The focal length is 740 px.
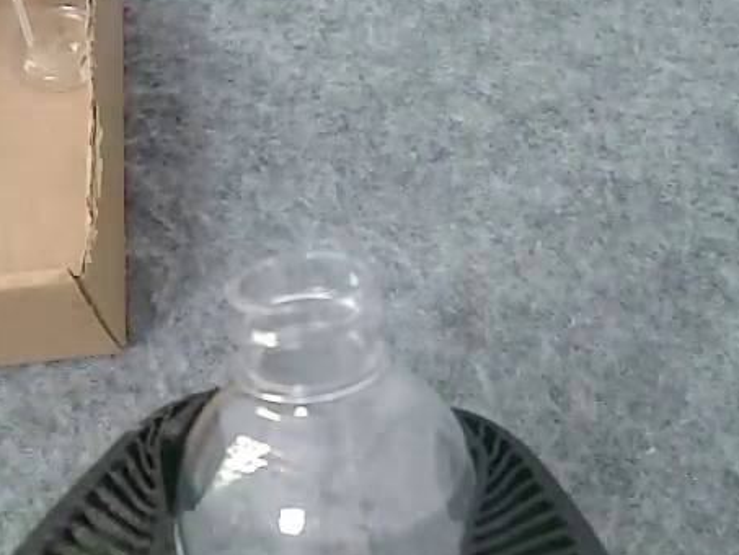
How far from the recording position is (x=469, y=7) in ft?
0.971

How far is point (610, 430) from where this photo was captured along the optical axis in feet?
0.724

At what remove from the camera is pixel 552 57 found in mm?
285

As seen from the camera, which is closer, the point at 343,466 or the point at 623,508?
the point at 343,466

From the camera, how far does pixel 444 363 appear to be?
229 mm

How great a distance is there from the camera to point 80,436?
21.6 cm

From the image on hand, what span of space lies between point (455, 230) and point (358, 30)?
0.312ft

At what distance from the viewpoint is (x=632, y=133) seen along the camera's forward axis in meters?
0.270

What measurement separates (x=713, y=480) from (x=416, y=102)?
0.516 ft

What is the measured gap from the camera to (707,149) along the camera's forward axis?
0.267 m

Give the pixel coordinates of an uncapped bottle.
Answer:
[302, 304]

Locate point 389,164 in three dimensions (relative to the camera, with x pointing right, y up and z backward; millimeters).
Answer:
(7, 40, -262)

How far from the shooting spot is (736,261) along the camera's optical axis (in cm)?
24.7

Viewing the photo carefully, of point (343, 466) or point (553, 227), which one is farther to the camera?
point (553, 227)

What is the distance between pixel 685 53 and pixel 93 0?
21.1cm

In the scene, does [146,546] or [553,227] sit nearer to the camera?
[146,546]

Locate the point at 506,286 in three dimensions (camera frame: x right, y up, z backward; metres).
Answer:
(0.044, -0.003, -0.241)

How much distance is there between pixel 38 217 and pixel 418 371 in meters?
0.137
